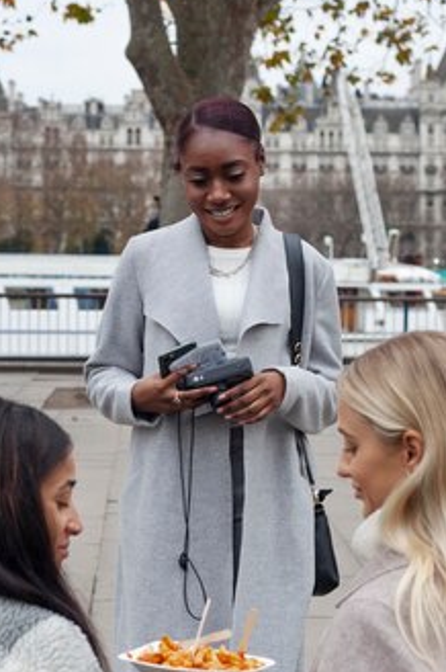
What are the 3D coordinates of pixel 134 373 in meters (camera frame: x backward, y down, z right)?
(-3.79, 0.09, -0.20)

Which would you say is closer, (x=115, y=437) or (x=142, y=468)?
(x=142, y=468)

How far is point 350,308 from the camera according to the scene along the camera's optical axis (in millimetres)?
25382

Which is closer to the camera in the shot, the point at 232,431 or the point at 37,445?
the point at 37,445

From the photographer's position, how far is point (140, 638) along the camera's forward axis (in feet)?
11.6

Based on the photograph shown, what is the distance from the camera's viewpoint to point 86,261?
3751 centimetres

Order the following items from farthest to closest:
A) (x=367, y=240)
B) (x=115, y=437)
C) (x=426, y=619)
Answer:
(x=367, y=240) > (x=115, y=437) > (x=426, y=619)

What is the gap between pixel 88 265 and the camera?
3716 cm

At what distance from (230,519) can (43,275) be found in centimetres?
3179

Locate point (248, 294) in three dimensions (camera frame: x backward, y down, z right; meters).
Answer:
(-3.59, -0.09, 0.05)

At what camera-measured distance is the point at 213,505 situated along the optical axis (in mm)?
3540

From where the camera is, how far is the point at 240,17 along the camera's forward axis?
51.6 feet

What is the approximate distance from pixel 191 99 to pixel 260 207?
472 inches

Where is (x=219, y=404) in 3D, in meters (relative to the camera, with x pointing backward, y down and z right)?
(-3.38, 0.14, -0.01)

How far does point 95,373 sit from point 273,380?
1.68 feet

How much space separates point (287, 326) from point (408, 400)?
129cm

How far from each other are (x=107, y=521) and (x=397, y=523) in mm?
7388

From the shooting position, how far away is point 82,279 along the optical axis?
3157cm

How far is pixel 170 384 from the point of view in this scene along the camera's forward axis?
3.41m

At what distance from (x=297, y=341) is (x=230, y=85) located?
12.4 metres

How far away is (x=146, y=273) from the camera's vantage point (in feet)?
12.0

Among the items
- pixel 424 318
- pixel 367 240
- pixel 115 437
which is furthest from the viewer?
pixel 367 240
